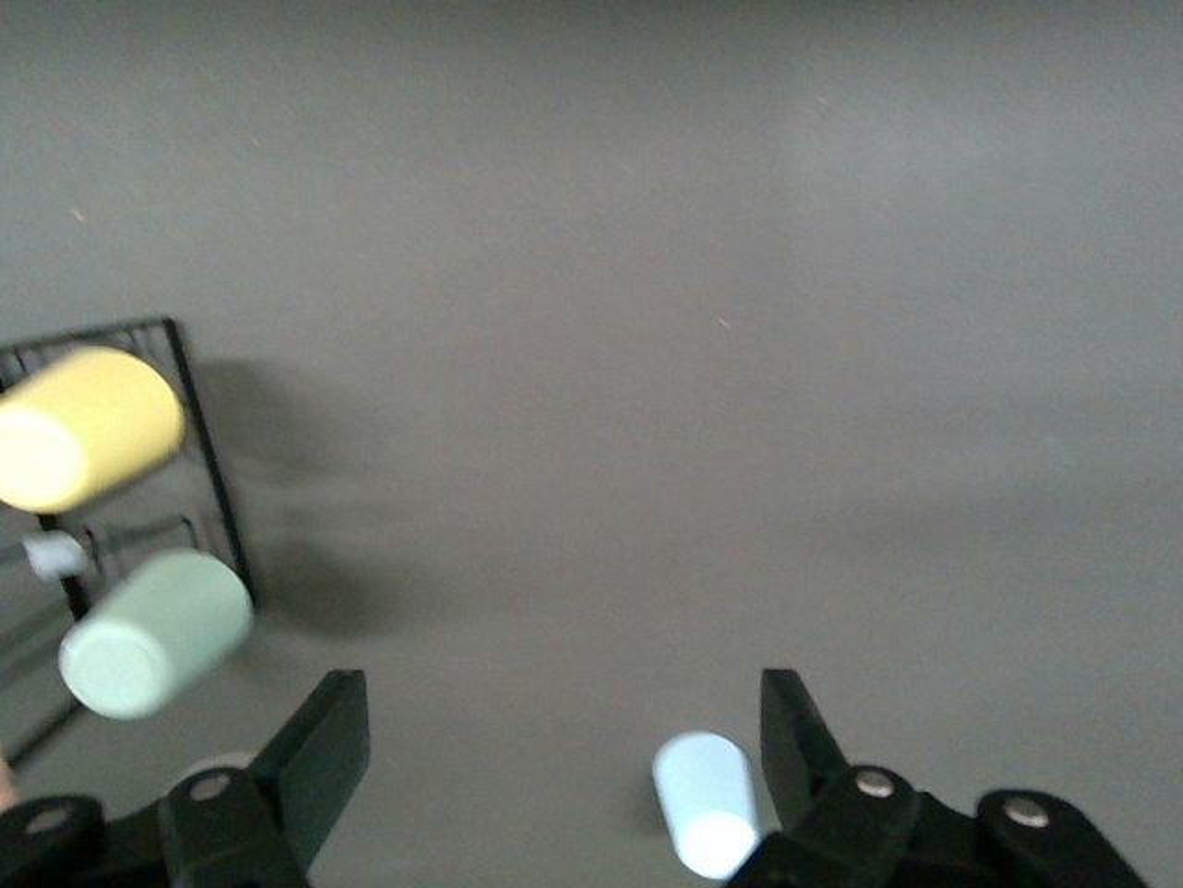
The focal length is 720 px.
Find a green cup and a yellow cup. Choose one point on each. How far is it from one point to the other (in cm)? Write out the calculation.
Green cup: at (154, 637), depth ≈ 40.4 cm
Yellow cup: at (84, 431), depth ≈ 36.9 cm
Difference in the image plane ≈ 11.7 cm
Depth difference = 40.4 − 36.9 = 3.5 cm
Distance = √(difference in the image plane² + depth difference²) = √(11.7² + 3.5²) = 12.2 cm
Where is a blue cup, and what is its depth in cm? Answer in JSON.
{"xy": [707, 805], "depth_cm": 52.3}
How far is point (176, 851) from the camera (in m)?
0.092
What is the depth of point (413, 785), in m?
0.598
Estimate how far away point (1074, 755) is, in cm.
61.4
